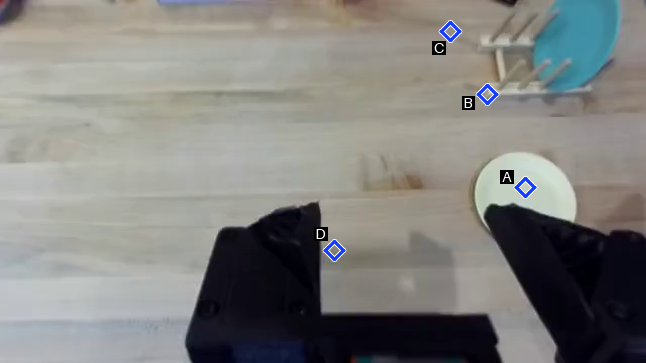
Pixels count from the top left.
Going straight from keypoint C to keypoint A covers 22.5 cm.
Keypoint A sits 43.3 cm from the camera.
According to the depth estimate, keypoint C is 49.1 cm from the camera.
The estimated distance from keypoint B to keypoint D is 27.1 cm.
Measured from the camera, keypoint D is 41.9 cm away.
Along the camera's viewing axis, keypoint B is 45.8 cm out.
